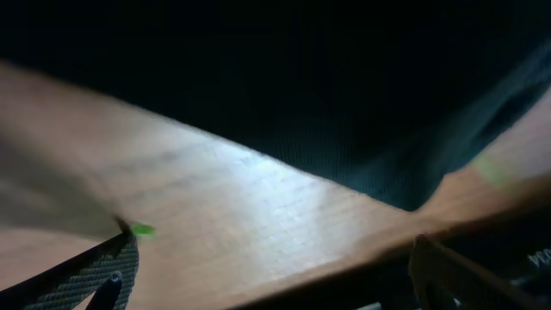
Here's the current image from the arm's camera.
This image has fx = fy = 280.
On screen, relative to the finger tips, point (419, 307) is lower.
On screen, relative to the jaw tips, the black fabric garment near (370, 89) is higher.
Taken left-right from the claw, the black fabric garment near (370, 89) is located 2.5 centimetres to the right.
